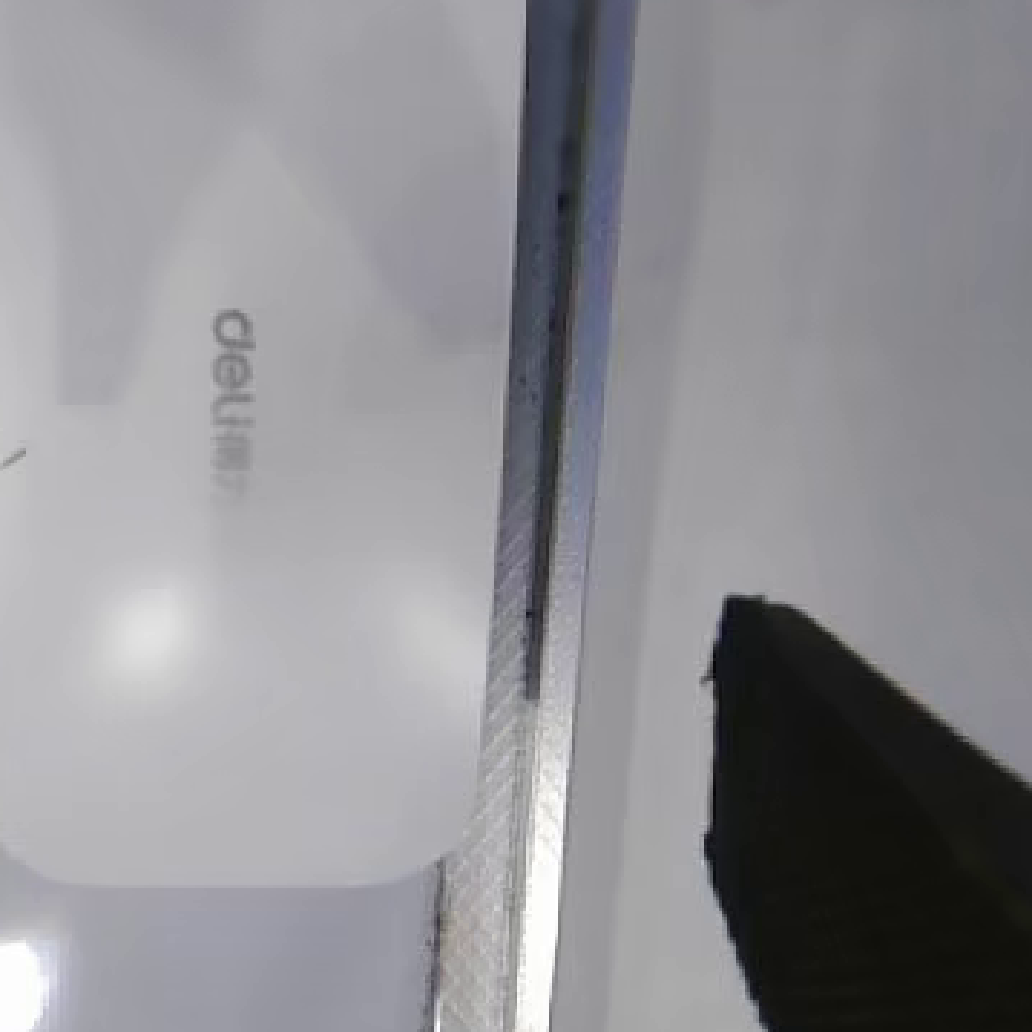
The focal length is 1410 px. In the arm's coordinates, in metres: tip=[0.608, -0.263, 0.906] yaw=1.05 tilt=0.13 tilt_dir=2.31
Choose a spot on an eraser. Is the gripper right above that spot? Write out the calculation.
Eraser: pixel (234, 337)
Where the gripper would land: (313, 466)
Gap right in the image ≈ -0.009 m
Gap up in the image ≈ 0.016 m
Image right, in the arm's axes = (cos(yaw), sin(yaw)) = (cos(1.05), sin(1.05)) = (0.498, 0.867)
Image up, in the arm's axes = (-sin(yaw), cos(yaw)) = (-0.867, 0.498)
Move = gap right · image right + gap up · image up = -0.009 · (0.498, 0.867) + 0.016 · (-0.867, 0.498) = (-0.018, 0.000) m
New position = tip + move = (0.608, -0.263) + (-0.018, 0.000) = (0.590, -0.263) m
Length of the move = √((-0.018)² + 0.000²) = 0.018 m
Lined up (within 0.02 m)? 0.018 < 0.02, so yes
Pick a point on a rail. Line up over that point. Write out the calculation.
Rail: pixel (564, 337)
Where the gripper would land: (313, 466)
Gap right in the image ≈ 0.036 m
Gap up in the image ≈ 0.009 m
Image right, in the arm's axes = (cos(yaw), sin(yaw)) = (cos(1.05), sin(1.05)) = (0.498, 0.867)
Image up, in the arm's axes = (-sin(yaw), cos(yaw)) = (-0.867, 0.498)
Move = gap right · image right + gap up · image up = 0.036 · (0.498, 0.867) + 0.009 · (-0.867, 0.498) = (0.010, 0.036) m
New position = tip + move = (0.608, -0.263) + (0.010, 0.036) = (0.618, -0.227) m
Length of the move = √(0.010² + 0.036²) = 0.037 m
Lined up before moving (within 0.02 m)? 0.037 ≥ 0.02, so no
